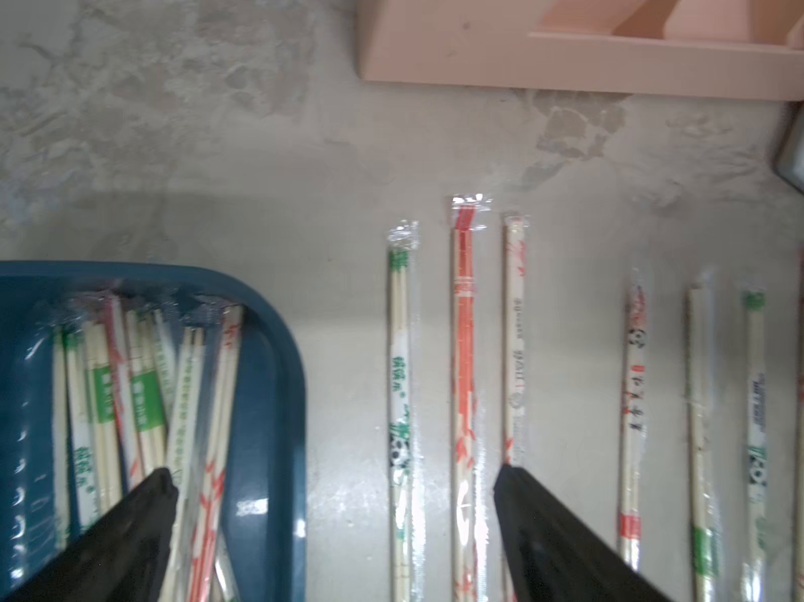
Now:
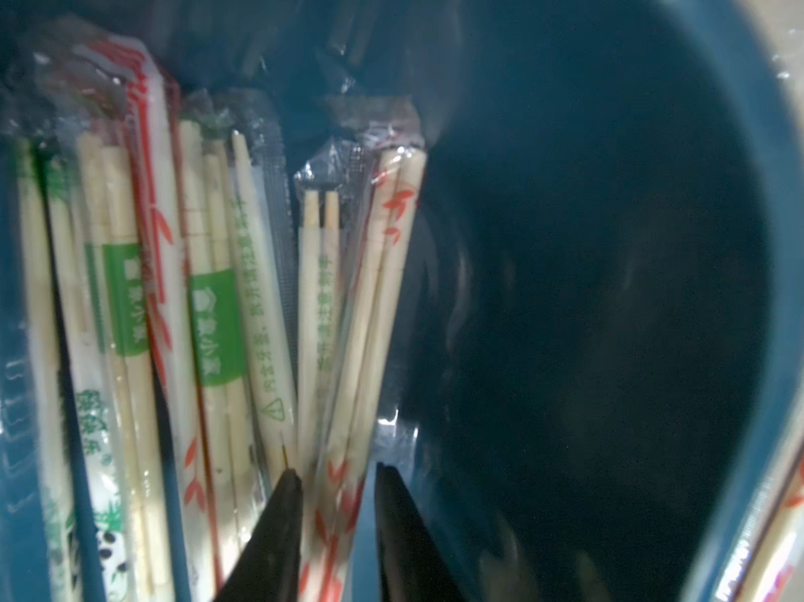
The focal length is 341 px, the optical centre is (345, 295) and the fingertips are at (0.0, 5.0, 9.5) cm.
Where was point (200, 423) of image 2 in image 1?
[138, 451]
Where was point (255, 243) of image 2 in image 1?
[166, 358]
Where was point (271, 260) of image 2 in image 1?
[174, 365]
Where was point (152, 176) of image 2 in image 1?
[114, 335]
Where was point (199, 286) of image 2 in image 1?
[136, 381]
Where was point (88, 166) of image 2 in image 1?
[87, 334]
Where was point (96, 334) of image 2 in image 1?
[87, 413]
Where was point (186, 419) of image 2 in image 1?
[131, 449]
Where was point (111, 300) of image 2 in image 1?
[95, 394]
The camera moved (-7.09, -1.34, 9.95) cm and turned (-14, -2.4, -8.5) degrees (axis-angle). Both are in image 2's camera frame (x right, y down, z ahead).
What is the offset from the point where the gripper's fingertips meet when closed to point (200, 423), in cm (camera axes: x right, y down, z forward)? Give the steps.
Same point in image 1: (138, 451)
Lens distortion: small, but non-square pixels can throw off triangulation
Depth by eye ≈ 9.0 cm
Right of the camera ≈ -3.8 cm
Down from the camera ≈ 3.2 cm
Offset = (right, down, depth) − fingertips = (-3.8, 3.2, 9.0) − (0.0, 5.0, 9.5) = (-3.8, -1.8, -0.5) cm
Would the fingertips close on that exact spot? no
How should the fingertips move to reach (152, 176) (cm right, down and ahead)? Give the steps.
Same point in image 1: (114, 335)
Lens distortion: small, but non-square pixels can throw off triangulation
Depth by eye ≈ 7.7 cm
Right of the camera ≈ -4.3 cm
Down from the camera ≈ -2.5 cm
Offset = (right, down, depth) − fingertips = (-4.3, -2.5, 7.7) − (0.0, 5.0, 9.5) = (-4.3, -7.5, -1.8) cm
Would the fingertips close on that exact spot? no
